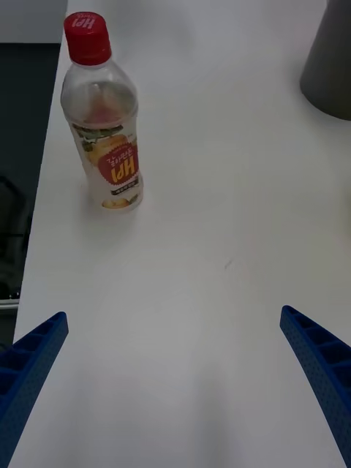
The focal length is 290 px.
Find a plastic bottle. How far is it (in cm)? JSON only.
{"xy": [103, 121], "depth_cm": 24.1}
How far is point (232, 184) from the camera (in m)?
0.40
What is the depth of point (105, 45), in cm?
20.8
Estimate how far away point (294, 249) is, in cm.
36.4
